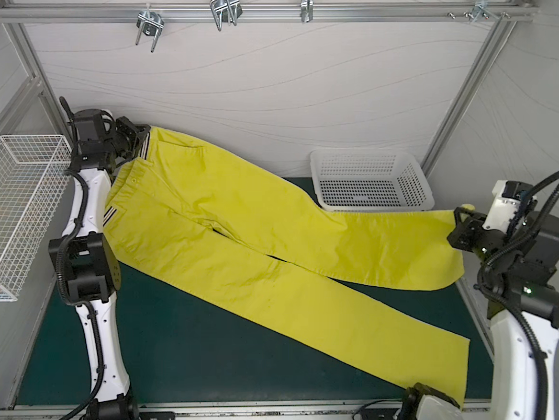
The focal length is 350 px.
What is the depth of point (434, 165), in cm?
119.3
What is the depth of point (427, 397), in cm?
65.0
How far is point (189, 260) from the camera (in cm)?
102.8
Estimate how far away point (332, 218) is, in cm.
104.9
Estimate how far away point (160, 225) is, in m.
1.097
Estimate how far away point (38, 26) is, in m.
0.871
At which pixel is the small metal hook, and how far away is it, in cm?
(307, 7), 80.3 cm
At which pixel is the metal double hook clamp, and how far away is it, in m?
(226, 8), 0.782 m
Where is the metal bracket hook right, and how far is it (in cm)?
(482, 9), 77.7 cm
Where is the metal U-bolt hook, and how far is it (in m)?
(150, 23), 0.802 m
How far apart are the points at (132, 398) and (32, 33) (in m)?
0.891
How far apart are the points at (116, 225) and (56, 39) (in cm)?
51.7
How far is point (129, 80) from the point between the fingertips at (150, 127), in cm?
15.7
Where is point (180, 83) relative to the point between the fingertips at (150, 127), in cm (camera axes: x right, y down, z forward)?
7.7, -13.4, 3.2
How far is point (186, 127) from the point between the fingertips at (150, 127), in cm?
17.6
